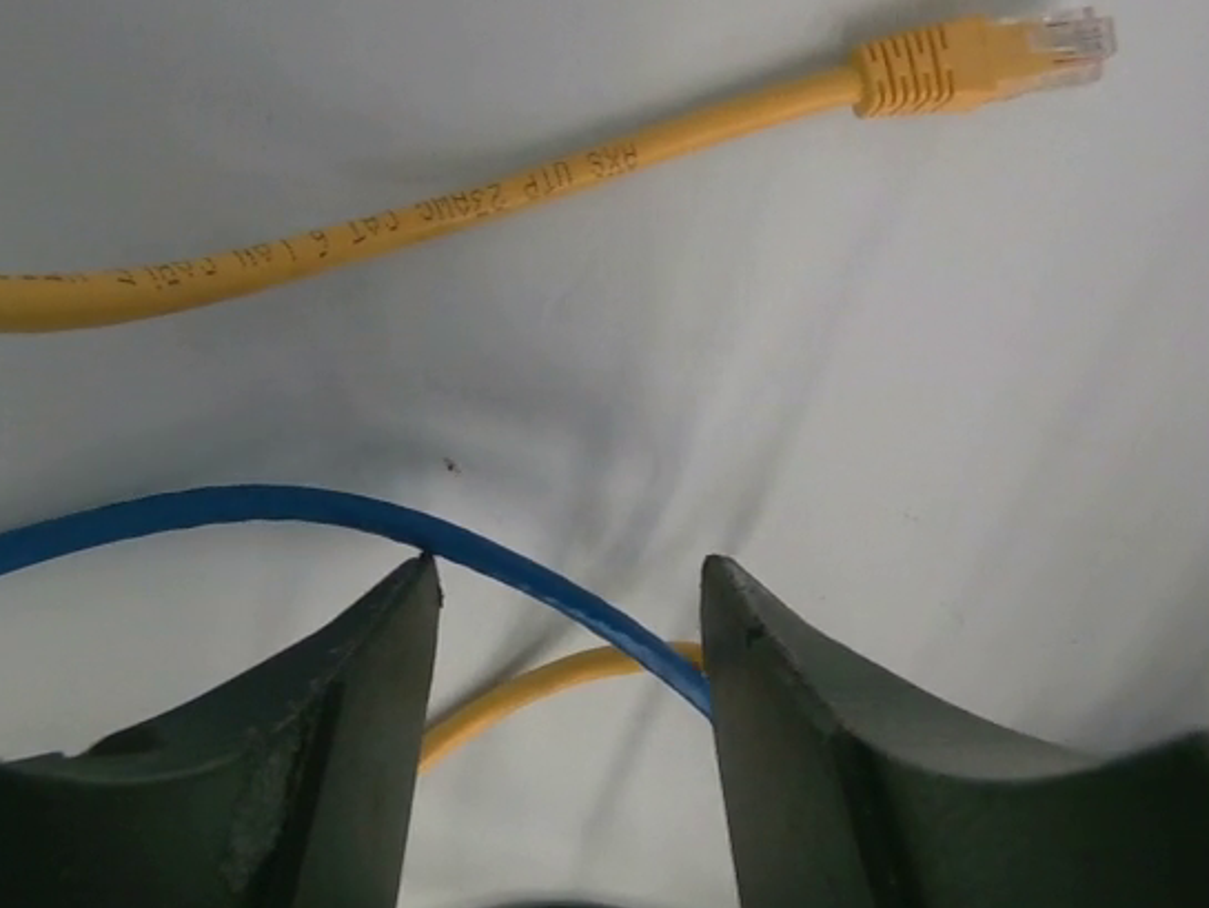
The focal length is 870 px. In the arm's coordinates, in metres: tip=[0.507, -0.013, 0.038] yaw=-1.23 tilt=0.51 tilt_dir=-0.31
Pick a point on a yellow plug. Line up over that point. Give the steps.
Yellow plug: pixel (954, 67)
Spot straight below the gripper: (531, 509)
Error right in the image ~ 0.071 m
Error up in the image ~ 0.077 m
Image right, in the arm's axes = (cos(yaw), sin(yaw)) = (cos(-1.23), sin(-1.23)) = (0.334, -0.942)
Image up, in the arm's axes = (-sin(yaw), cos(yaw)) = (0.942, 0.334)
Move = error right * image right + error up * image up = 0.071 * (0.334, -0.942) + 0.077 * (0.942, 0.334) = (0.096, -0.041) m
New position = tip + move = (0.507, -0.013) + (0.096, -0.041) = (0.603, -0.054) m
Distance to move = sqrt(0.096**2 + (-0.041)**2) = 0.104 m
Lined up already (within 0.02 m)? 0.104 >= 0.02, so no
